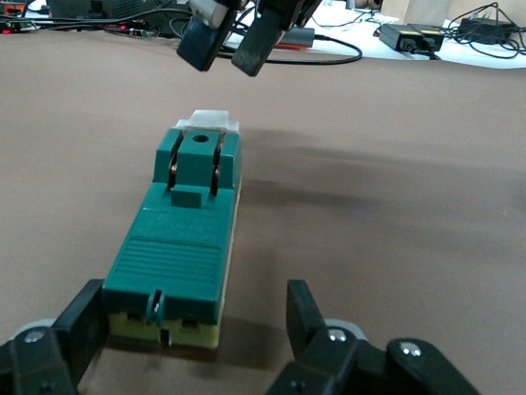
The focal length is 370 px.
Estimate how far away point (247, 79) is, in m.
0.447
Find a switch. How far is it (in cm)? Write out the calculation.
Location: (188, 234)
Opposite edges: (133, 220), (232, 235)
Size in pixels = sqrt((232 - 133)**2 + (235 - 220)**2) = 100 px
Physical size ~ 4.5 cm
Distance from the camera = focal length * physical size / size in pixels = 370 * 4.5 / 100 = 16.6 cm
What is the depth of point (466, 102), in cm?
41.4
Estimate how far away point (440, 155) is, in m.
0.299
